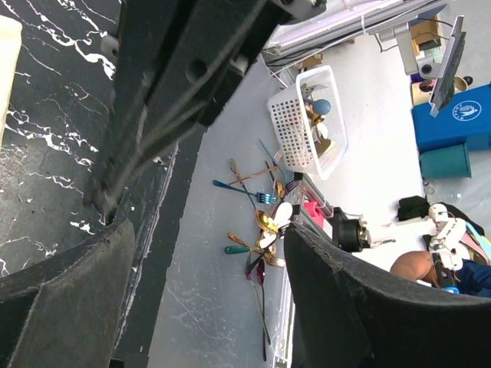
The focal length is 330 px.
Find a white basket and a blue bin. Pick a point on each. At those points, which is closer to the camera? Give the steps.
White basket: at (314, 86), depth ≈ 93.9 cm
Blue bin: at (468, 123), depth ≈ 210.4 cm
Comparison: 93.9 < 210.4
Answer: white basket
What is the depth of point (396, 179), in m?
2.180
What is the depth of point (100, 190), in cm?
15.4
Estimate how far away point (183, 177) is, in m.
0.556
